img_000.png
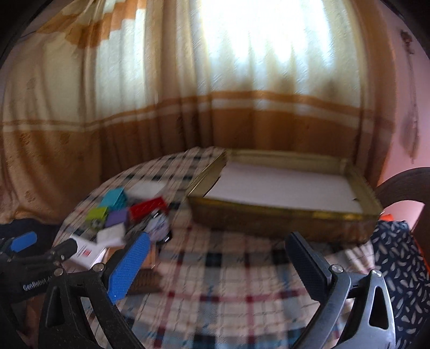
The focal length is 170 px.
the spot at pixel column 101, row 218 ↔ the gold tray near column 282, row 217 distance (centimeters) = 27.1
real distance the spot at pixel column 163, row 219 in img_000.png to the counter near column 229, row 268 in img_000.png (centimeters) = 10.4
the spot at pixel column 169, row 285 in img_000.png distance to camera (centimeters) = 15.4
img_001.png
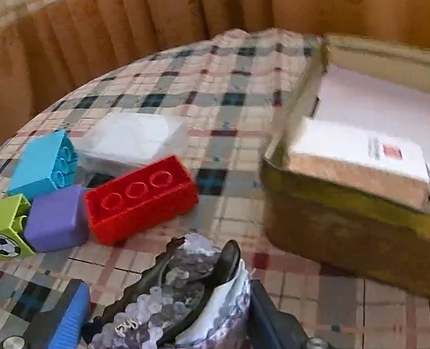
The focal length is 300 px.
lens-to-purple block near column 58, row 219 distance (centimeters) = 16.2
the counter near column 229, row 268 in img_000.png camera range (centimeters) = 17.4
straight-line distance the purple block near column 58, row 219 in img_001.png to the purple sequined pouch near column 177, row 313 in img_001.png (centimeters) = 11.4
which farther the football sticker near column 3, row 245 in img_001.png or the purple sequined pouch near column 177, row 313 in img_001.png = football sticker
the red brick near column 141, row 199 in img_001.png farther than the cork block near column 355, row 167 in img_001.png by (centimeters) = 2.8
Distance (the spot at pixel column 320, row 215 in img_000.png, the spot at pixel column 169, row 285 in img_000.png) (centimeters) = 18.9
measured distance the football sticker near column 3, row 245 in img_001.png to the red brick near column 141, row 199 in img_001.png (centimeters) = 10.0
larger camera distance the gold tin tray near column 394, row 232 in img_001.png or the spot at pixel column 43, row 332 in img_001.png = gold tin tray near column 394, row 232 in img_001.png
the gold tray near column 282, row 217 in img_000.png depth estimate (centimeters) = 18.3
